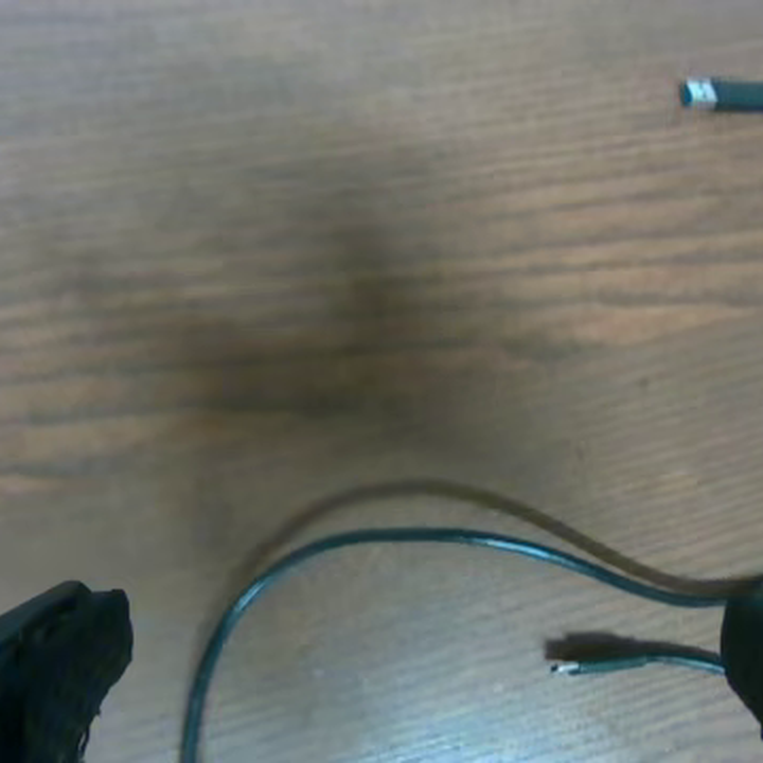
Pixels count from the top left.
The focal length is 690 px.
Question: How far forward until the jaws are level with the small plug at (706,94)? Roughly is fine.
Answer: The small plug at (706,94) is 0.25 meters ahead.

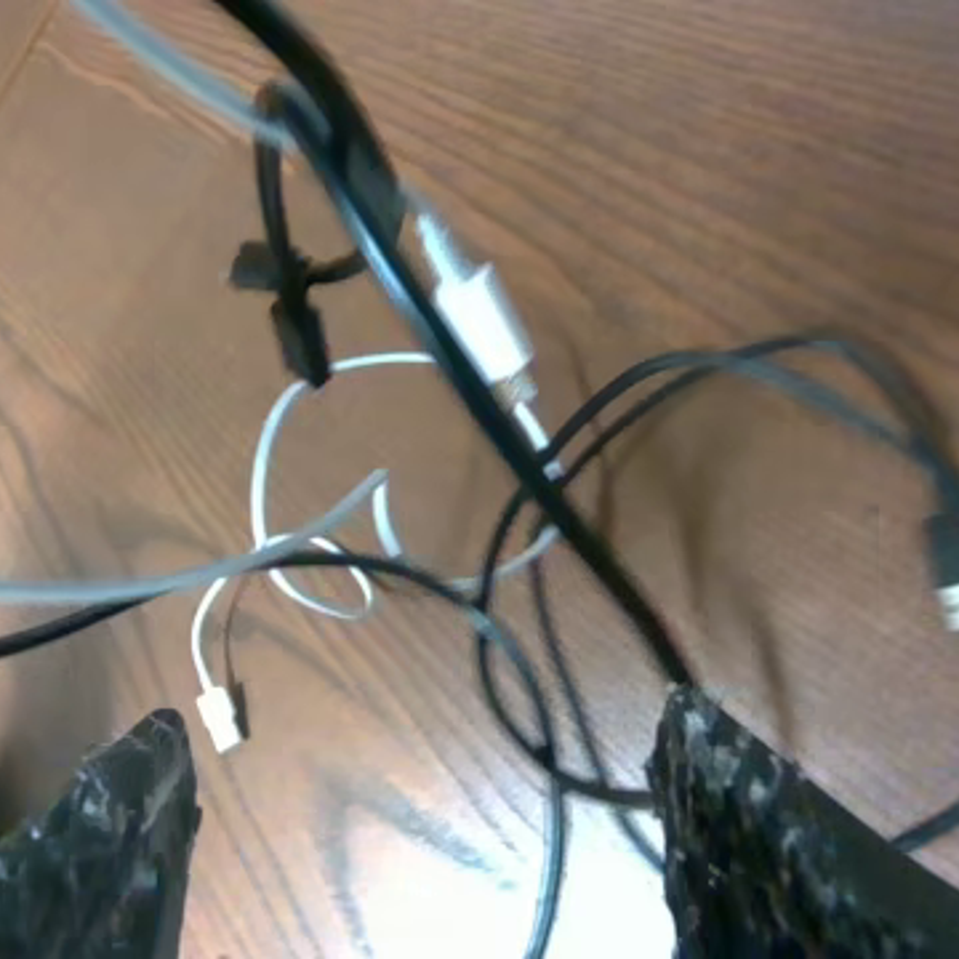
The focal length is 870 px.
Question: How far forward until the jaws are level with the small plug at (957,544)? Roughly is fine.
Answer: The small plug at (957,544) is 0.15 meters ahead.

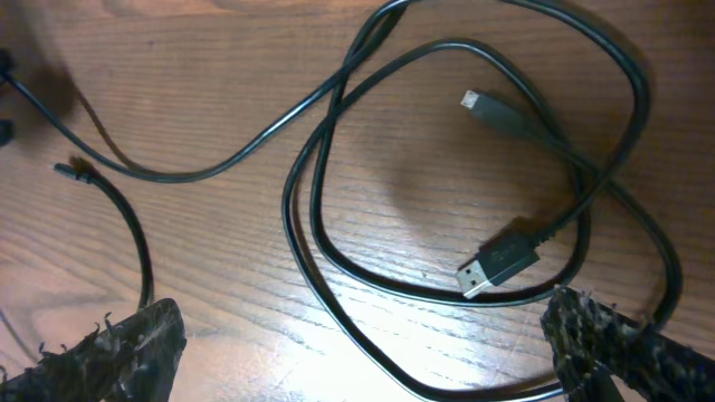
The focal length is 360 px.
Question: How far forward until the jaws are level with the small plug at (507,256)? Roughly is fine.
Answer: The small plug at (507,256) is 0.05 meters ahead.

